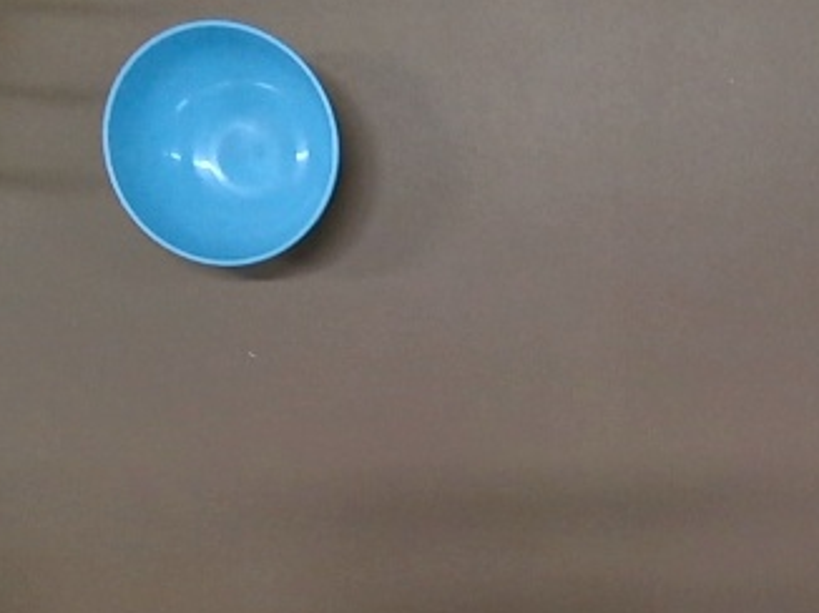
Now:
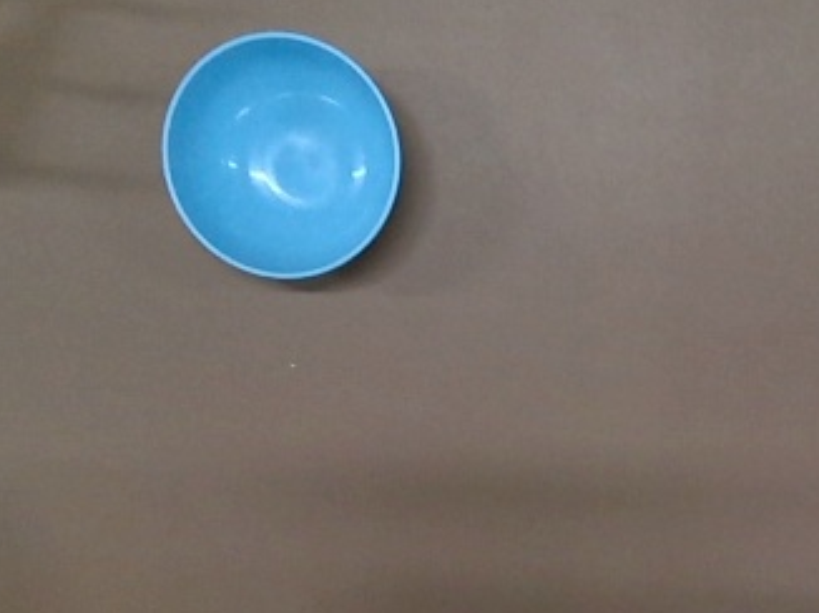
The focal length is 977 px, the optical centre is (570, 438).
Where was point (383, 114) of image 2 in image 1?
[318, 96]
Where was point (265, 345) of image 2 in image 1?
[222, 335]
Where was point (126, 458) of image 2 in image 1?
[94, 456]
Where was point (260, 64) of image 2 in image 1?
[195, 54]
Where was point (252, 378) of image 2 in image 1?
[212, 369]
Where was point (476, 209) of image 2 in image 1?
[421, 187]
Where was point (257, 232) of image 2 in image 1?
[205, 222]
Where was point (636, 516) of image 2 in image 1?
[602, 484]
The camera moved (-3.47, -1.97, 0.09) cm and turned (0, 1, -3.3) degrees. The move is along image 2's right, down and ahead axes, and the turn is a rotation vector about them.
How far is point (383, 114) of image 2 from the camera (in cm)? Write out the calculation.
Match in image 1: (318, 96)
Lens distortion: small
Corrected for the turn = (318, 96) rotated by (0, -1, 3.3) degrees = (320, 80)
Parallax in x = 320 - 383 = -63 px
Pixels from centre = 320 - 570 = -250 px
Depth = (focal length * move right - pixels from centre * move ahead) / parallax = (977 * (-3.47) - (-250) * 0.09) / (-63) = (-3390.19 - (-22.5)) / (-63) = -3367.69 / (-63) = 53.5 cm
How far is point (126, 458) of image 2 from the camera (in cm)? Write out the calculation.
Match in image 1: (94, 456)
Lens distortion: small
Corrected for the turn = (94, 456) rotated by (0, -1, 3.3) degrees = (72, 428)
Parallax in x = 72 - 126 = -54 px
Pixels from centre = 72 - 570 = -498 px
Depth = (focal length * move right - pixels from centre * move ahead) / parallax = (977 * (-3.47) - (-498) * 0.09) / (-54) = (-3390.19 - (-44.82)) / (-54) = -3345.37 / (-54) = 62.0 cm
